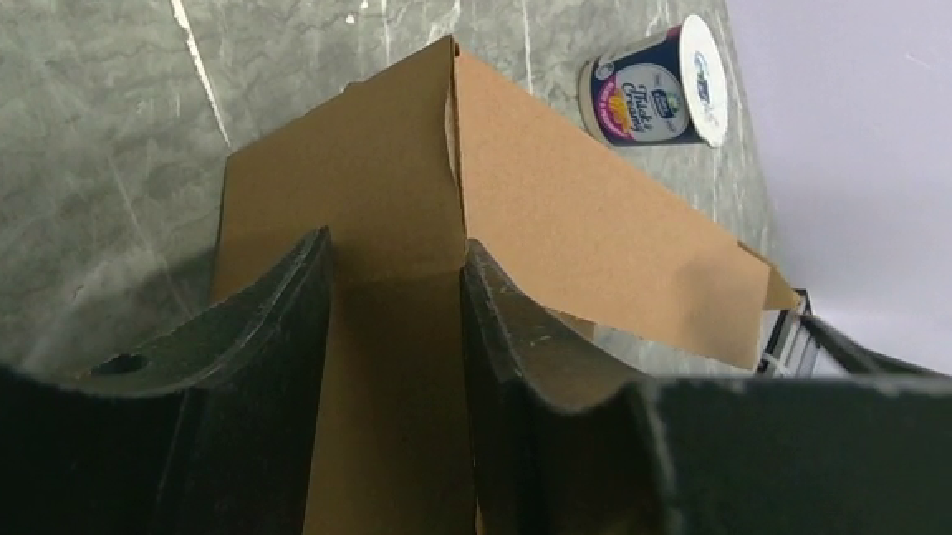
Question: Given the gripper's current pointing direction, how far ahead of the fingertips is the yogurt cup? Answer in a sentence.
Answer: Along the gripper's pointing direction, the yogurt cup lies ahead of the fingertips by 6.7 inches.

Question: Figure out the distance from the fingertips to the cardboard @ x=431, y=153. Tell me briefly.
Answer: Distance from the fingertips to the cardboard @ x=431, y=153: 1.0 inches.

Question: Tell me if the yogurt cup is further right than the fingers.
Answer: yes

